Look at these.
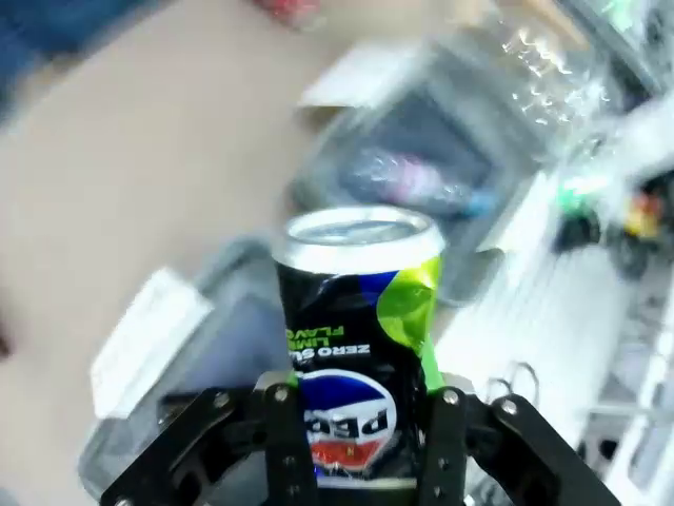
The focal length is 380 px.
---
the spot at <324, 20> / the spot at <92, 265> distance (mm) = 451
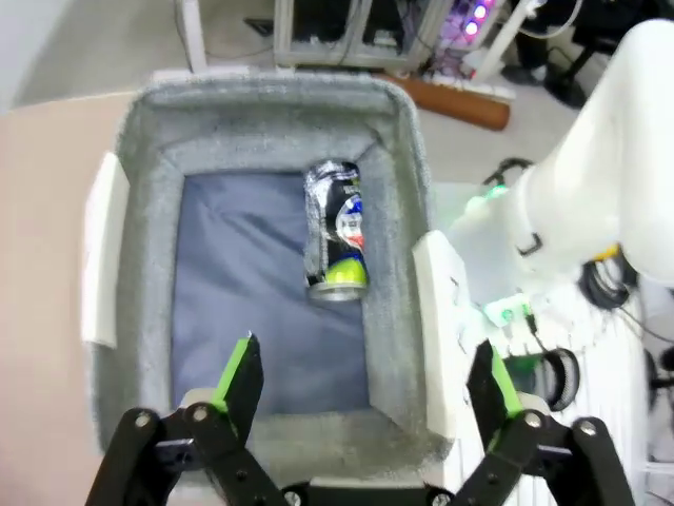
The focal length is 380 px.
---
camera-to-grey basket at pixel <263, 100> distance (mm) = 287
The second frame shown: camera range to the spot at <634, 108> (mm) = 189
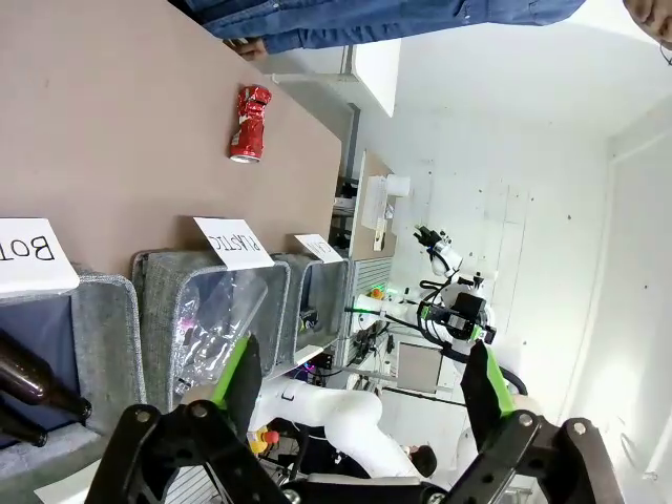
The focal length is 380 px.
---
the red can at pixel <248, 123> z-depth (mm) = 599
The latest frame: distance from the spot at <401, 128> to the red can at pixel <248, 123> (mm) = 3346
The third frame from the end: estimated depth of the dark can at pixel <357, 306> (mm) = 102
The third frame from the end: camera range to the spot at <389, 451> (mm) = 117
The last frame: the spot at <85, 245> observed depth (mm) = 381
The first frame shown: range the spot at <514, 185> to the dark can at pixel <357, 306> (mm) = 457
